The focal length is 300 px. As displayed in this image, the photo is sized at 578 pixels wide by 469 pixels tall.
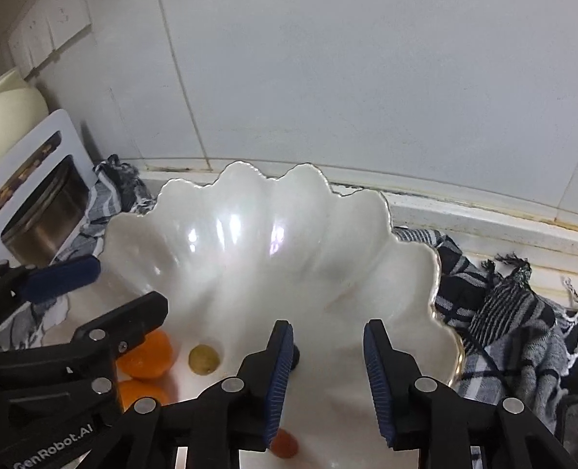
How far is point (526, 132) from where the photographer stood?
15.1cm

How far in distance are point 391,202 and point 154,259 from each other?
0.21 meters

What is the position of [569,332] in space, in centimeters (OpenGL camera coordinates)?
(22.1, -7.7, -14.9)

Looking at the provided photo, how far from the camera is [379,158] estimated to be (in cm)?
22.4

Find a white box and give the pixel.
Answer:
[23, 186]

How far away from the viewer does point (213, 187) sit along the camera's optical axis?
0.25m

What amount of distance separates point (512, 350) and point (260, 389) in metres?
0.18

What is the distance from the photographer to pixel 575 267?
185 mm

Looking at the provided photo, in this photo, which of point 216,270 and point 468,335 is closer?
point 468,335

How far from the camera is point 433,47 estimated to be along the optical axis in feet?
0.47

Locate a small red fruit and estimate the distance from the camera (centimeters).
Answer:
[283,444], 15.3 centimeters

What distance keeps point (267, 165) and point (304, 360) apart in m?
0.17

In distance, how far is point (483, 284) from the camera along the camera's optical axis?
0.19 meters

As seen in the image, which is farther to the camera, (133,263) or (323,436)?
(133,263)

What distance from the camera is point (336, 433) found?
0.490 ft

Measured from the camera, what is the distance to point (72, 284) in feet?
0.47

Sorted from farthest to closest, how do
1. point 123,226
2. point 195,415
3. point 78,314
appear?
point 123,226
point 78,314
point 195,415

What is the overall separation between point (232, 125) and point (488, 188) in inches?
8.81

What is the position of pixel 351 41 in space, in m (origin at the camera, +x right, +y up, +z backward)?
(0.037, 0.127, -0.163)
